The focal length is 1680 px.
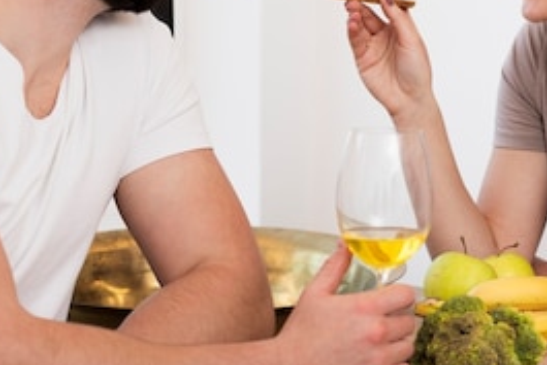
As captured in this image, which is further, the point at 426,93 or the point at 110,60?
the point at 426,93

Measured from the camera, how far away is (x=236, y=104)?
122 inches

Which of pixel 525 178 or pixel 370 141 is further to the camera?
pixel 525 178

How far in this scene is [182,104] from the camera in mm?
2044

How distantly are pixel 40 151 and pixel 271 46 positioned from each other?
50.1 inches

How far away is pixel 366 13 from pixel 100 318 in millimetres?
651

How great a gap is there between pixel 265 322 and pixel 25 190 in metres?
0.34

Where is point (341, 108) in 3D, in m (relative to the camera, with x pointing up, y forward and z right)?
(0.14, 3.19, 0.13)

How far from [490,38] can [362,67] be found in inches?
23.1

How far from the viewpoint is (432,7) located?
3064 mm

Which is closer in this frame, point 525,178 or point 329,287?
point 329,287

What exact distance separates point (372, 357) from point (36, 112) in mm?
471

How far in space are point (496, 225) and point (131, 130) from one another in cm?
72

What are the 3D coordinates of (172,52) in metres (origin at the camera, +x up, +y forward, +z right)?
(0.16, 2.08, -0.13)

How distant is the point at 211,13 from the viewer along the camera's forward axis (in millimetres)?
3122

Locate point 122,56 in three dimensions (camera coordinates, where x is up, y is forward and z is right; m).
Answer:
(0.15, 2.01, -0.18)

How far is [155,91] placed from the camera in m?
2.02

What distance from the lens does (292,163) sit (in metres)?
3.14

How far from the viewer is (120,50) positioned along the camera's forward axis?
201cm

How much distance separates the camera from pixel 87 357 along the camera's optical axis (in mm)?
1645

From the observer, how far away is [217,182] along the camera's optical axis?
2.03m
